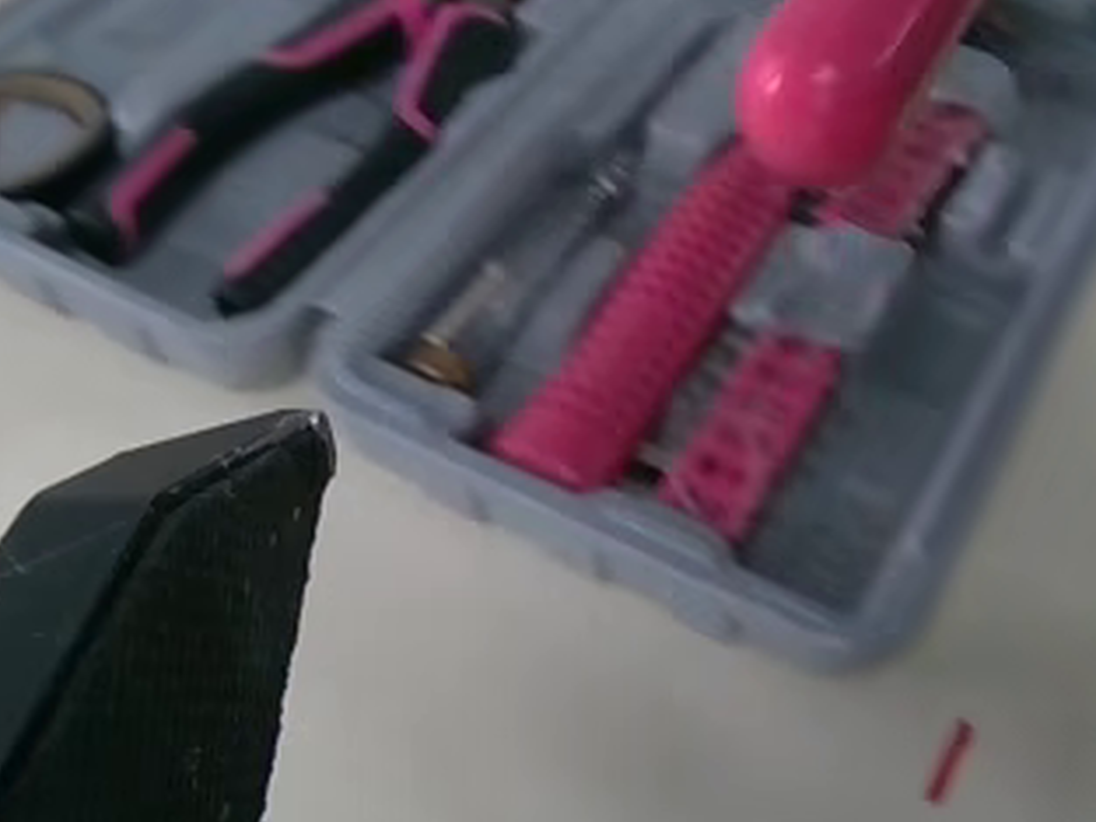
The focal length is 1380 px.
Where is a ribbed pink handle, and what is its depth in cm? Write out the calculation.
Pixel: (667, 302)
Edges: (609, 291), (695, 358)
Size in pixels = √((695 - 609)² + (358 - 291)²) = 109 px
True size ≈ 2.1 cm
Distance from the camera = focal length × true size / size in pixels = 1380 × 2.1 / 109 = 26.6 cm
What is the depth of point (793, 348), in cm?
25.3
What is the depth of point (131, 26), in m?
0.32
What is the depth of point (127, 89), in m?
0.30
